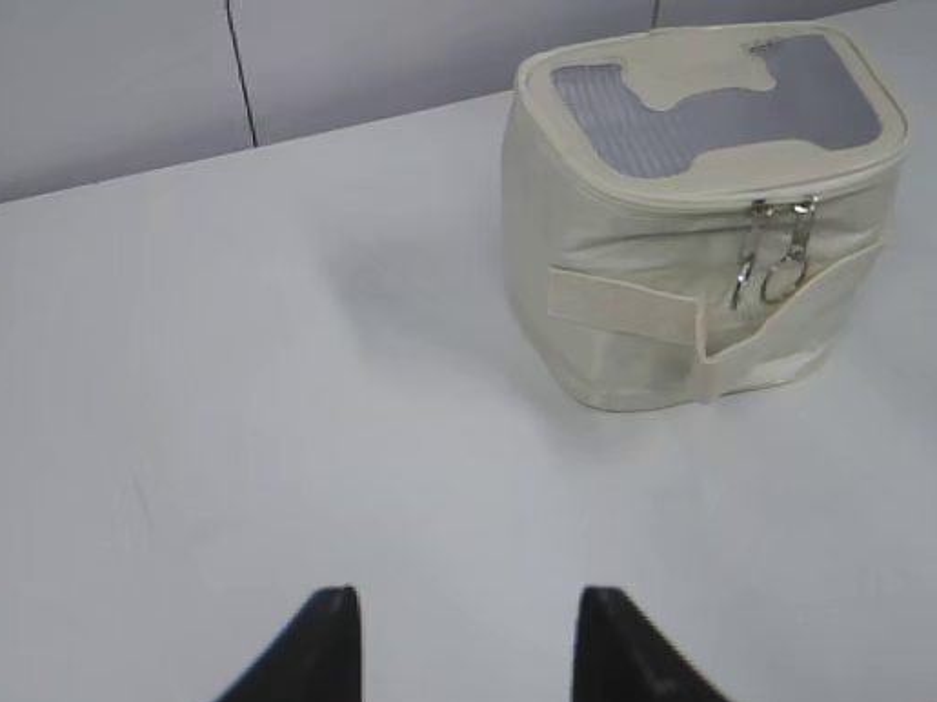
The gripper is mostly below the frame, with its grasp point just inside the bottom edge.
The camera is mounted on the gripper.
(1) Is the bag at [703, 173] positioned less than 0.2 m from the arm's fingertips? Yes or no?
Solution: no
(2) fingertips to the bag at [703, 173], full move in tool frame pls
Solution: right: 0.110 m / up: 0.029 m / forward: 0.314 m
